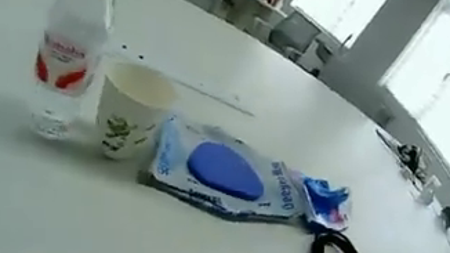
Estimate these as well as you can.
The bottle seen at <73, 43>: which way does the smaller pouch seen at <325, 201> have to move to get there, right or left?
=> Left
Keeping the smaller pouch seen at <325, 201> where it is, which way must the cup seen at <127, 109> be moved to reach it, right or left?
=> Right
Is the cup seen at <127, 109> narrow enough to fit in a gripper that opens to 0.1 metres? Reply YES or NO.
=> YES
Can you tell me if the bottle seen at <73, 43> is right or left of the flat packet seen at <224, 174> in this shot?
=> Left
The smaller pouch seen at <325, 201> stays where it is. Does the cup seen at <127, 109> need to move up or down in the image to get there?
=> Down
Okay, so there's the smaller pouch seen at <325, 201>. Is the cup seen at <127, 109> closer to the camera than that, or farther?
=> Closer
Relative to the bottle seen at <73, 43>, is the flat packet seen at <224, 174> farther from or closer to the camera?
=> Farther
